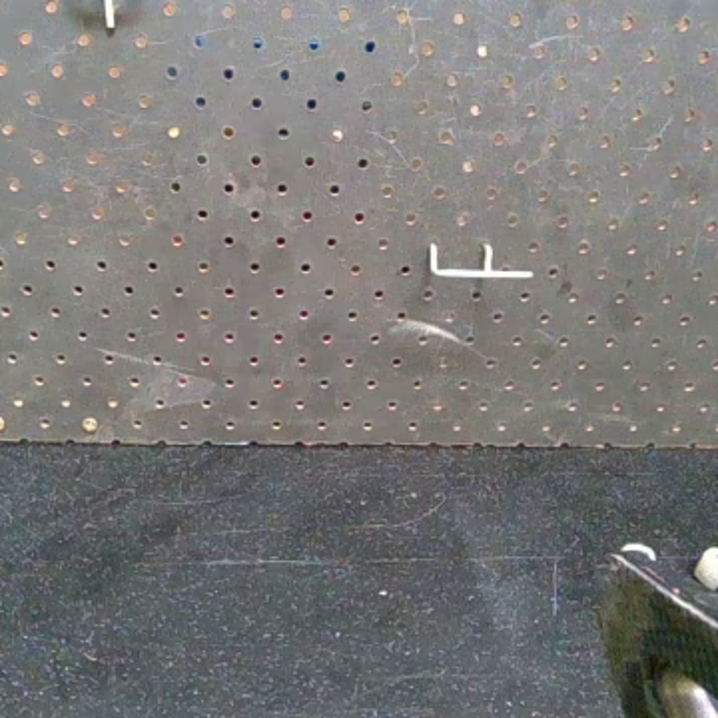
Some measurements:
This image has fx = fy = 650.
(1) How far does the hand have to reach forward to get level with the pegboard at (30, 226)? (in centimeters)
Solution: 25.0 cm
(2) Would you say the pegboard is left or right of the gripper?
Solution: Left
